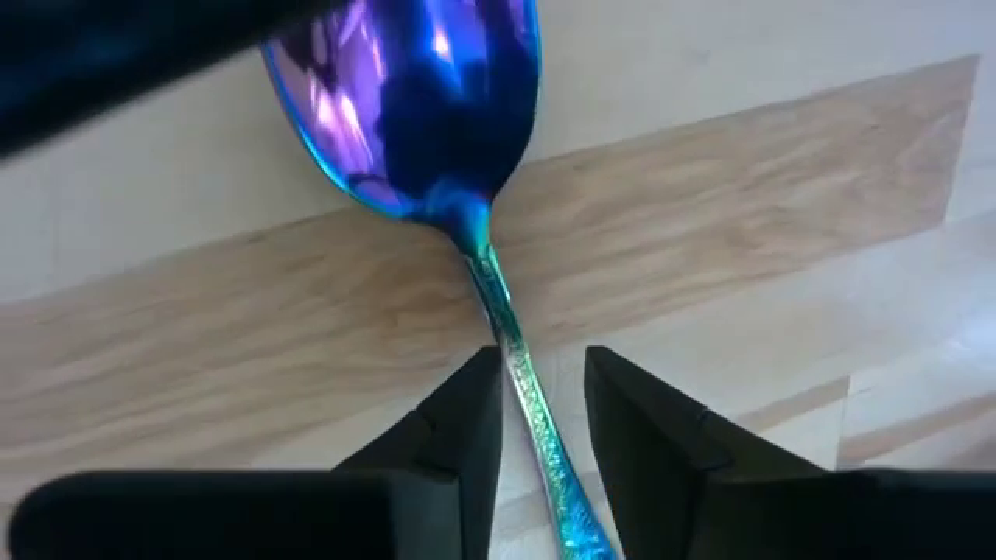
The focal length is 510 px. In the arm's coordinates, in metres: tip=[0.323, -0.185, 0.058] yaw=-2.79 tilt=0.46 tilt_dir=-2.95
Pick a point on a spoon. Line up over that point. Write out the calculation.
Spoon: pixel (453, 173)
Spot straight below the gripper: (522, 347)
Error right in the image ≈ -0.018 m
Error up in the image ≈ 0.044 m
Image right, in the arm's axes = (cos(yaw), sin(yaw)) = (cos(-2.79), sin(-2.79)) = (-0.939, -0.344)
Image up, in the arm's axes = (-sin(yaw), cos(yaw)) = (0.344, -0.939)
Move = error right × image right + error up × image up = -0.018 × (-0.939, -0.344) + 0.044 × (0.344, -0.939) = (0.032, -0.035) m
Goal = tip + move = (0.323, -0.185) + (0.032, -0.035) = (0.355, -0.220) m
Length of the move = √(0.032² + (-0.035)²) = 0.047 m
Lined up to begin with (within 0.02 m)? 0.047 ≥ 0.02, so no
